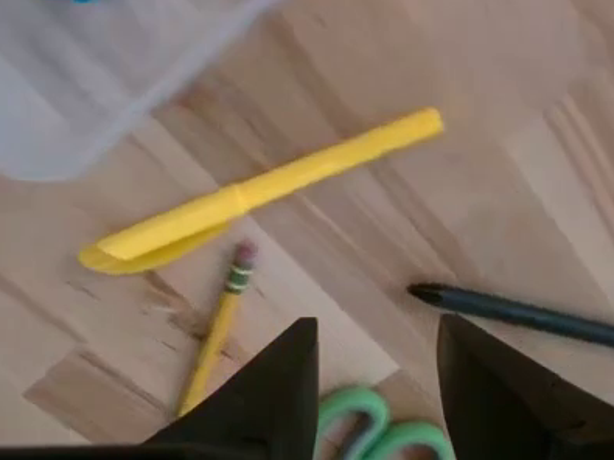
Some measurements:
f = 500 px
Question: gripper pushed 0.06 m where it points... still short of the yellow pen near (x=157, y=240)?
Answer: yep

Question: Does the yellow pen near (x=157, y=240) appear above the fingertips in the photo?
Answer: yep

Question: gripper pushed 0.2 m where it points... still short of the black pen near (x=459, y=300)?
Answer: nope

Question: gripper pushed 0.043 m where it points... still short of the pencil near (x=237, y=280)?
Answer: yep

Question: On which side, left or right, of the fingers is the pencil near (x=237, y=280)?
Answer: left

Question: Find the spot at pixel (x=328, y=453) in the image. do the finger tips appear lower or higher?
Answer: higher

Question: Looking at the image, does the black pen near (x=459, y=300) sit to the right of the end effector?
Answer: yep

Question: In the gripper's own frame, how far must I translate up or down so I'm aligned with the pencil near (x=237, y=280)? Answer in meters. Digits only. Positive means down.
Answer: 0.024

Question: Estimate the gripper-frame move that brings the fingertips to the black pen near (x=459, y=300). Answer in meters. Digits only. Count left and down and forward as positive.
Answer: -0.043, 0.035, 0.088

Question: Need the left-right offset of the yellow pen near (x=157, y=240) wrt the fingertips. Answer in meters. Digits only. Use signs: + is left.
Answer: 0.072

